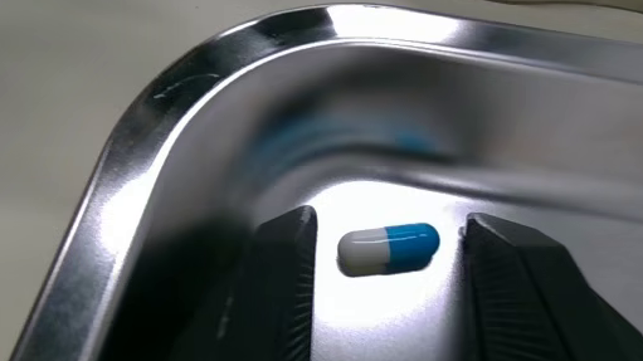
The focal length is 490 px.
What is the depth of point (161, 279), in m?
0.08
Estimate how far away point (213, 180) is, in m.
0.10
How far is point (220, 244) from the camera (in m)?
0.10
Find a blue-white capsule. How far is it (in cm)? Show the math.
Location: (389, 247)
Edge pixels: (338, 257), (438, 244)
Span in pixels = √((438 − 338)² + (257 − 244)²) = 101 px
Actual span ≈ 2.1 cm
Distance from the camera = focal length × actual span / span in pixels = 490 × 2.1 / 101 = 10.2 cm
